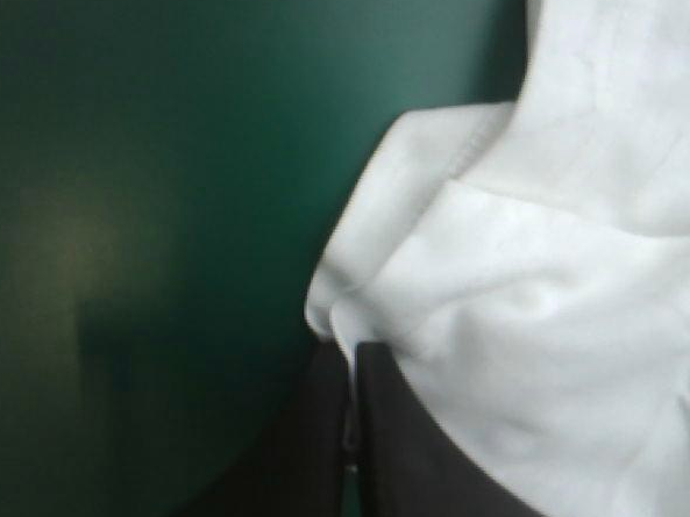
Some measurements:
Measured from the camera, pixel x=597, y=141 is 0.112 metres away.
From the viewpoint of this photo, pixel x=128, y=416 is 0.129 metres away.
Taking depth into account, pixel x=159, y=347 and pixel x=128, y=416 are 0.017 metres apart.
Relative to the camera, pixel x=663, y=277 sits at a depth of 0.118 metres.
